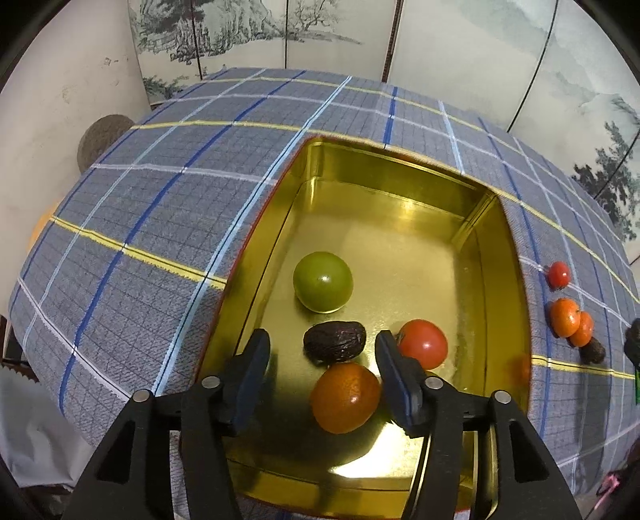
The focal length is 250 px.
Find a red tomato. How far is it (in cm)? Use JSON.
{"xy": [421, 340], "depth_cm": 12.6}
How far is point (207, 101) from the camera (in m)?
0.324
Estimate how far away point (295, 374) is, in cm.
13.8
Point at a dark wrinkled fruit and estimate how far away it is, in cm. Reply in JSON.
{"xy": [330, 342], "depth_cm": 12.0}
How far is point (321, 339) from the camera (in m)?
0.121
